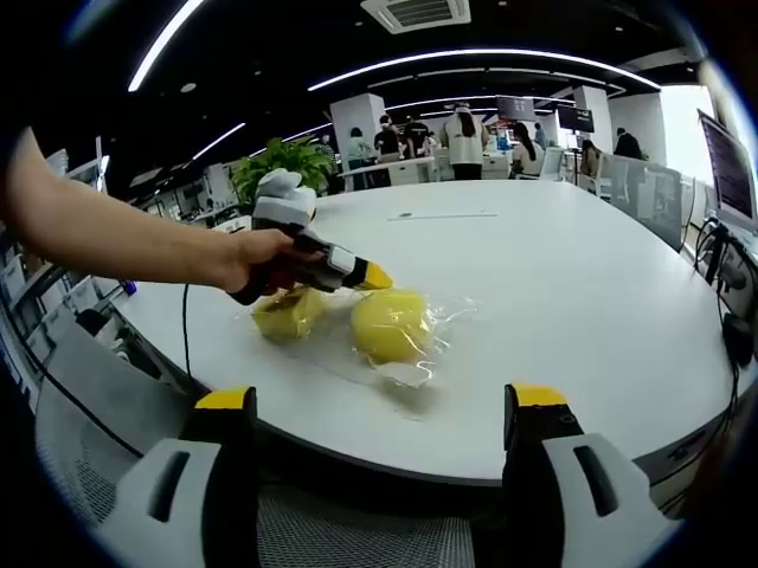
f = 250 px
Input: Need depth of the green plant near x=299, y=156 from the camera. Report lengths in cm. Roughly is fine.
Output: Maybe 76 cm.
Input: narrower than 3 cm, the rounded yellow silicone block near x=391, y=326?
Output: No
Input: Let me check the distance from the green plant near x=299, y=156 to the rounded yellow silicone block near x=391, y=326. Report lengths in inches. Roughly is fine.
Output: I'd say 30 in.
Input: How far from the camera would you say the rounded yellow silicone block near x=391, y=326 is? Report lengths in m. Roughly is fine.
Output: Close to 0.22 m.
